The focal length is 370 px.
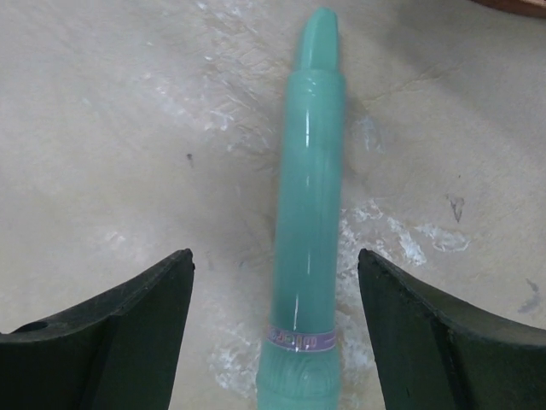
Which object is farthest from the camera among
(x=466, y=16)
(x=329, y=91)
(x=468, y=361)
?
(x=466, y=16)

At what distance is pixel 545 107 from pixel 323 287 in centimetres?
16.6

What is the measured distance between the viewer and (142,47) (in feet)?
0.708

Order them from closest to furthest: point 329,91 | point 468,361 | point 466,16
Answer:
1. point 468,361
2. point 329,91
3. point 466,16

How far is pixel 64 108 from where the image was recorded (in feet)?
0.718

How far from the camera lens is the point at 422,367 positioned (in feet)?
0.259

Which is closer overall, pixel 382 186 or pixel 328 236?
pixel 328 236

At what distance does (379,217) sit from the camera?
21.5 centimetres

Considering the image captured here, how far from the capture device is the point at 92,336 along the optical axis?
6.9cm

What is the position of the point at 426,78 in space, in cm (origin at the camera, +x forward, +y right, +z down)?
(21.1, 8.8, -7.3)

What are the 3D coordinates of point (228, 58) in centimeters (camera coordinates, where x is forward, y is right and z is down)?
(21.5, -2.6, -8.4)

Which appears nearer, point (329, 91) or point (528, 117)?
point (329, 91)

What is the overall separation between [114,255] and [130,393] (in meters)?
0.152

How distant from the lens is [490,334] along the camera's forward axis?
60mm

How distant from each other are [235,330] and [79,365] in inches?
6.41

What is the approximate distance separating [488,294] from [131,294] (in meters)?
0.207

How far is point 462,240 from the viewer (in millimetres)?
214

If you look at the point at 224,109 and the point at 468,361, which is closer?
the point at 468,361

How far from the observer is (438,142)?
0.697 ft

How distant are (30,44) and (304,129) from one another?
17.1 cm

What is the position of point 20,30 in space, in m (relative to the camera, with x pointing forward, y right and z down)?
(0.218, -0.148, -0.102)

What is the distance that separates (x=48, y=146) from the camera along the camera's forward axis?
0.220 m

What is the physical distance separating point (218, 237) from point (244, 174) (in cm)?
3.9
